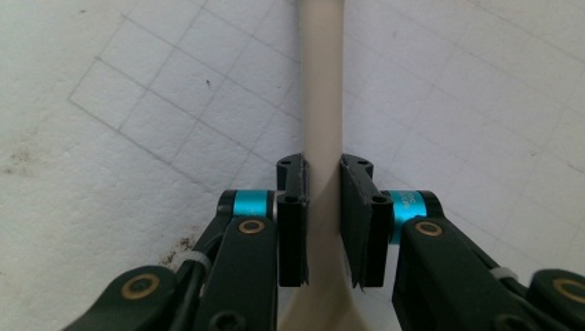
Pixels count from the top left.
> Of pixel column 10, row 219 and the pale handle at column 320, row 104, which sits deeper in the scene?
Pixel column 10, row 219.
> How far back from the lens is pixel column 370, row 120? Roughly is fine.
12 cm.
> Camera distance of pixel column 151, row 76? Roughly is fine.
12 cm.
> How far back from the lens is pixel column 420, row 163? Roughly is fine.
11 cm.
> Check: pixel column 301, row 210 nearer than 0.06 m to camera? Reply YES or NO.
NO.
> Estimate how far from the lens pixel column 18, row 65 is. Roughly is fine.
12 cm.
